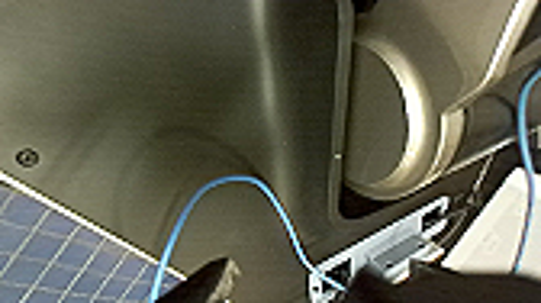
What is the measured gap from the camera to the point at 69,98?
14.7cm

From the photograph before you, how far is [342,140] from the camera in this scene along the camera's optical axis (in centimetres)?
19.9

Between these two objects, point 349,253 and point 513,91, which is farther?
point 349,253

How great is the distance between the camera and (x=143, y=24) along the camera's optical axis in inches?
6.04

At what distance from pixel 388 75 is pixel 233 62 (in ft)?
0.302

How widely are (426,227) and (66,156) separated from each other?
1.250ft

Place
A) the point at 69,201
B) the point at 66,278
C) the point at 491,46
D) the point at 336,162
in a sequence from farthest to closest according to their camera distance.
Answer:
the point at 66,278 > the point at 336,162 > the point at 69,201 > the point at 491,46

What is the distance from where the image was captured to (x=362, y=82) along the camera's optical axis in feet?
0.581

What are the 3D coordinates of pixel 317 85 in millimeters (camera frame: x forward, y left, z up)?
(185, -32, 47)

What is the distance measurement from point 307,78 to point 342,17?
0.041m

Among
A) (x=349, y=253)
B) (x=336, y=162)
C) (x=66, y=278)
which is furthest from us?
(x=66, y=278)

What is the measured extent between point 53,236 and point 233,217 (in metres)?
0.421

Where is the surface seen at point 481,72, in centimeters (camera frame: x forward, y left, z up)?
(13.4, -10.0, 4.1)

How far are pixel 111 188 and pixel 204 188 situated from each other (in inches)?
2.14

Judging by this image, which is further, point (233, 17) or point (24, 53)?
point (233, 17)

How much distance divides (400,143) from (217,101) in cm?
11.4

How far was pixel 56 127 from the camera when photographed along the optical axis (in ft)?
0.486

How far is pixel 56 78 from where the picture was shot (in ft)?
0.467

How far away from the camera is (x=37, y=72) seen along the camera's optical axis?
138 millimetres

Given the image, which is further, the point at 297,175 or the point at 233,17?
the point at 297,175

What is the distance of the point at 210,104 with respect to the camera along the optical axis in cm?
18.4

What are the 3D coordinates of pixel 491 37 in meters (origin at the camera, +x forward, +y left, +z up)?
(0.128, -0.100, 0.054)

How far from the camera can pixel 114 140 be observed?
163 millimetres
